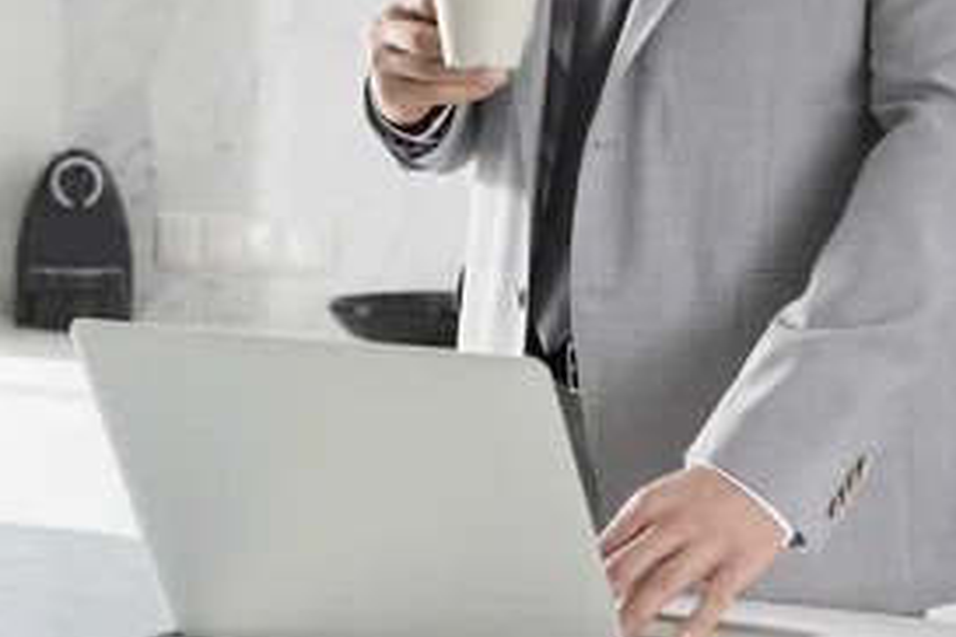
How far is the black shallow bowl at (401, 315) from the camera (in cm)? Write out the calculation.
Opposite edges: (330, 313), (458, 313)
Actual span ≈ 16.9 cm
Apparent span = 458 - 330 = 128 px
Focal length ≈ 2870 px
Distance from the camera = focal length × actual span / apparent span = 2870 × 16.9 / 128 = 378.9 cm
